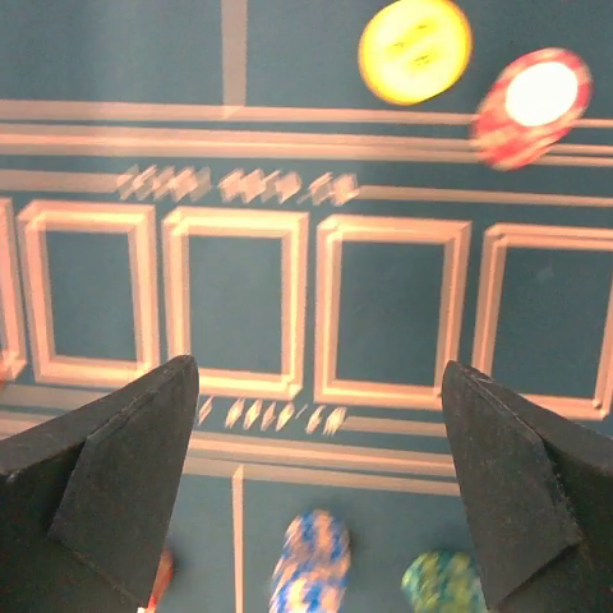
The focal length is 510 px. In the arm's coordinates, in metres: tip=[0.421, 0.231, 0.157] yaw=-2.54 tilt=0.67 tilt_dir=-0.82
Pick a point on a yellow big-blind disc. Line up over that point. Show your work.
Yellow big-blind disc: at (415, 44)
Spot straight below the gripper: (352, 286)
Offset right in the picture ≈ 0.030 m
Offset up in the picture ≈ 0.127 m
Picture right, in the arm's axes = (cos(yaw), sin(yaw)) = (cos(-2.54), sin(-2.54)) = (-0.824, -0.566)
Picture up, in the arm's axes = (-sin(yaw), cos(yaw)) = (0.566, -0.824)
Move = offset right * picture right + offset up * picture up = 0.030 * (-0.824, -0.566) + 0.127 * (0.566, -0.824) = (0.047, -0.122) m
New position = tip + move = (0.421, 0.231) + (0.047, -0.122) = (0.468, 0.109) m
Length of the move = sqrt(0.047^2 + (-0.122)^2) = 0.131 m
Already lined up (within 0.02 m)? 0.131 >= 0.02, so no
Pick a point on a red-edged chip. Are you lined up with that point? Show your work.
Red-edged chip: at (531, 107)
Spot straight below the gripper: (352, 286)
Offset right in the picture ≈ 0.086 m
Offset up in the picture ≈ 0.094 m
Picture right, in the arm's axes = (cos(yaw), sin(yaw)) = (cos(-2.54), sin(-2.54)) = (-0.824, -0.566)
Picture up, in the arm's axes = (-sin(yaw), cos(yaw)) = (0.566, -0.824)
Move = offset right * picture right + offset up * picture up = 0.086 * (-0.824, -0.566) + 0.094 * (0.566, -0.824) = (-0.018, -0.126) m
New position = tip + move = (0.421, 0.231) + (-0.018, -0.126) = (0.403, 0.105) m
Length of the move = sqrt((-0.018)^2 + (-0.126)^2) = 0.127 m
Lined up (within 0.02 m)? 0.127 >= 0.02, so no
